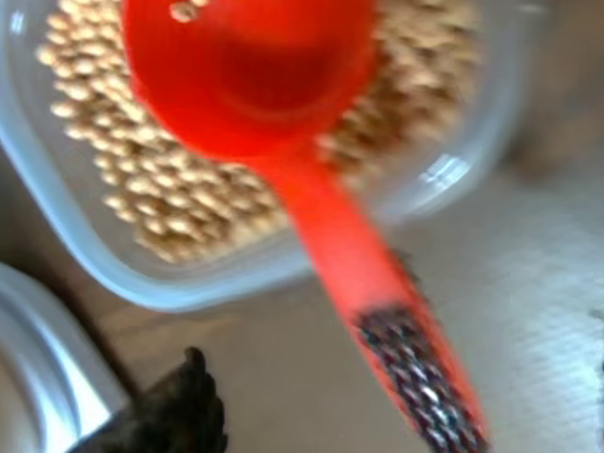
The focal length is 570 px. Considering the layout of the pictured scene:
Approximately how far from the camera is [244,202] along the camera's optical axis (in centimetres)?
18.1

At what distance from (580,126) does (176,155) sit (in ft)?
0.43

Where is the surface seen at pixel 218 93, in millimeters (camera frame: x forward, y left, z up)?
(158, 22, 37)

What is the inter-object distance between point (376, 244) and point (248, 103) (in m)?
0.06

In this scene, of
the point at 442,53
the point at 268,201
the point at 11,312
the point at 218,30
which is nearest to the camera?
the point at 442,53

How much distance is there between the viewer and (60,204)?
0.20 metres

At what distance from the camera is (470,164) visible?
4.88 inches

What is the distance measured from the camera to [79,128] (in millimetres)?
199

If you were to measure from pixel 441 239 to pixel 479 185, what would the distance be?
27mm

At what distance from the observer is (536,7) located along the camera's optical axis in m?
0.16

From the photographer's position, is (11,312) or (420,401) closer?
(420,401)

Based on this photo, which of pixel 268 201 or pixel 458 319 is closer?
pixel 268 201

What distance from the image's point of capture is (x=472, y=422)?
0.13 meters

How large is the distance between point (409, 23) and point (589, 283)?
0.11 metres

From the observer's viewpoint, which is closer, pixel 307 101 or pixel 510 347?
pixel 307 101

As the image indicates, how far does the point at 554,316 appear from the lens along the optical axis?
0.642 feet

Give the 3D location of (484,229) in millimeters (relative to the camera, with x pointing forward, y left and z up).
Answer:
(197, -66, -1)

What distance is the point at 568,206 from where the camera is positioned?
0.586 feet

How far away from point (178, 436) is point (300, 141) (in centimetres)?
7.8

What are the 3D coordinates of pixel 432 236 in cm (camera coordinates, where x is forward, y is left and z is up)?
(20.9, -5.0, -0.4)

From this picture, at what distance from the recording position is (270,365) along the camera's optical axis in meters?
0.28

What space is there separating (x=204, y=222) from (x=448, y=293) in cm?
9.5

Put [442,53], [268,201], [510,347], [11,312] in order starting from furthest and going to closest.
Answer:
[11,312], [510,347], [268,201], [442,53]
